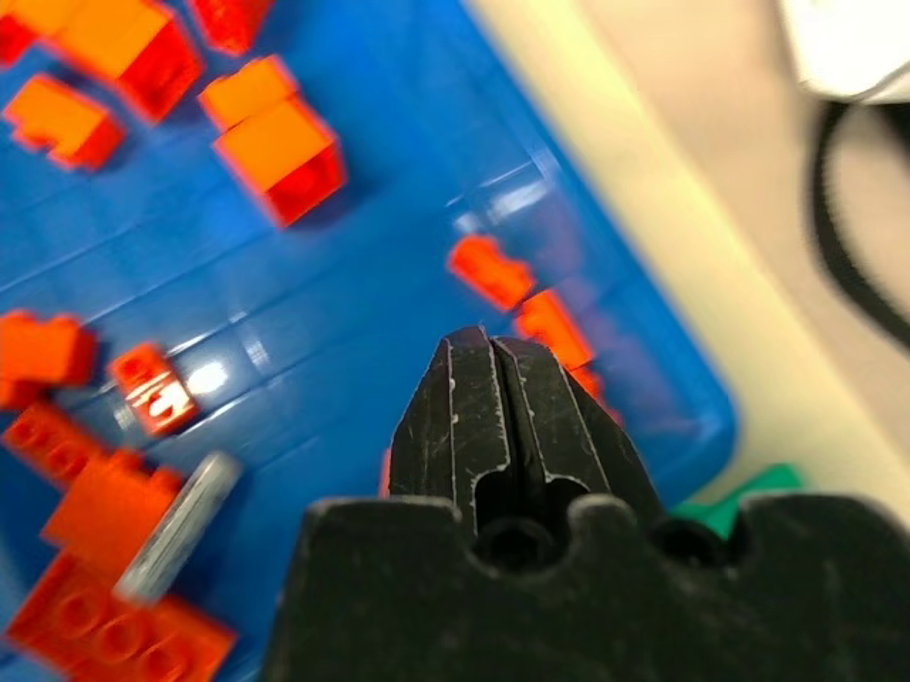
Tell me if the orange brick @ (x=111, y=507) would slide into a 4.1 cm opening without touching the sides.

yes

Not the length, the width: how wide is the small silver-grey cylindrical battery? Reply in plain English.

Probably around 1.3 cm.

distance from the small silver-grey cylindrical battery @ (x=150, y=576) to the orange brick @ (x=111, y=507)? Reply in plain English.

About 2.4 cm, straight-line.

